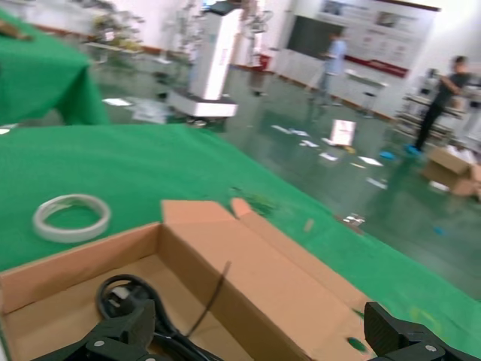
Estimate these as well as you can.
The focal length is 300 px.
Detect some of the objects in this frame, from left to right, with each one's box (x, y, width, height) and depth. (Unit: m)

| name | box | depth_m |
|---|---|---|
| open cardboard box | [0, 199, 372, 162] | 0.339 |
| white tape roll | [33, 194, 78, 49] | 0.365 |
| black power cable | [95, 262, 135, 99] | 0.313 |
| white paper sheet | [103, 99, 29, 8] | 3.267 |
| white robot | [167, 2, 75, 118] | 3.018 |
| blue plastic object | [380, 151, 16, 9] | 4.103 |
| brown cardboard box | [422, 147, 55, 49] | 3.486 |
| white paper sheet | [429, 181, 20, 11] | 3.574 |

